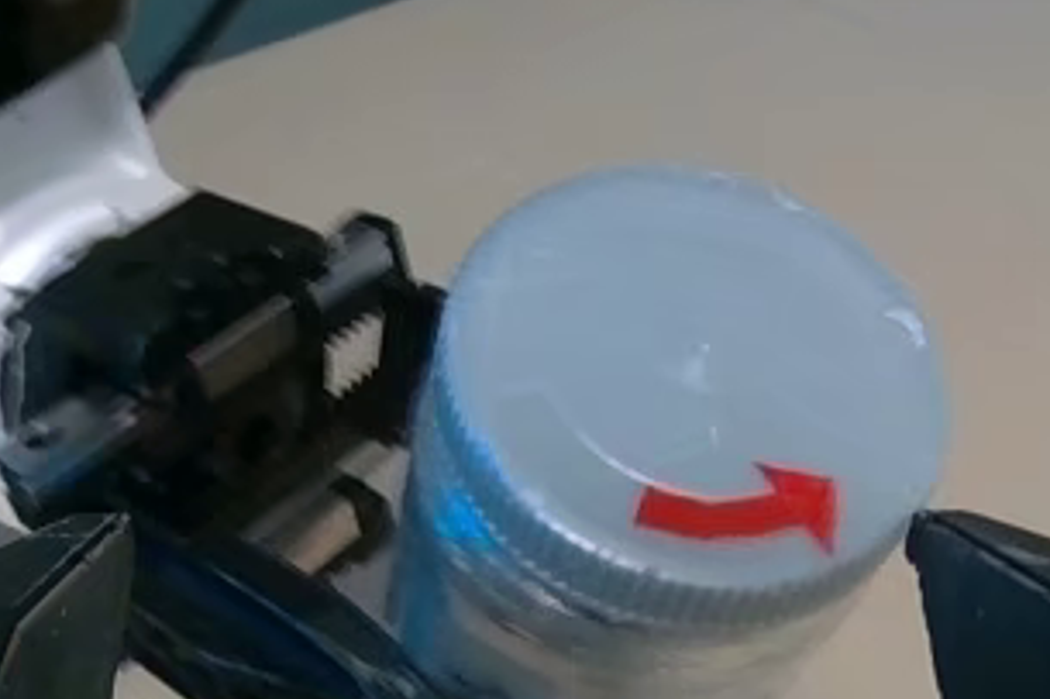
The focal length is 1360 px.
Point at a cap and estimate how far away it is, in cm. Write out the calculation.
Pixel: (693, 411)
Opposite edges: (441, 317), (931, 480)
Apparent span = √((931 - 441)² + (480 - 317)²) = 516 px
Actual span ≈ 5.5 cm
Distance = focal length · actual span / apparent span = 1360 · 5.5 / 516 = 14.5 cm
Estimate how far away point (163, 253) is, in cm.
22.6
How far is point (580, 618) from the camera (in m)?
0.148
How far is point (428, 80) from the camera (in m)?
0.762
